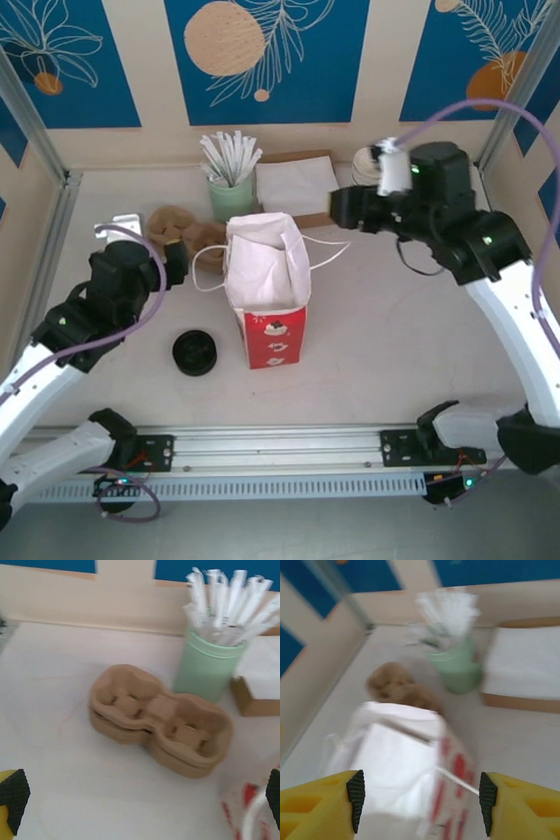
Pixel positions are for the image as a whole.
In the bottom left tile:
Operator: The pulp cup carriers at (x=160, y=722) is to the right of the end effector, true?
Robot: yes
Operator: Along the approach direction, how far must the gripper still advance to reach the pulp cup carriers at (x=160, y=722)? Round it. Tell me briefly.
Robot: That'd be 9 inches.
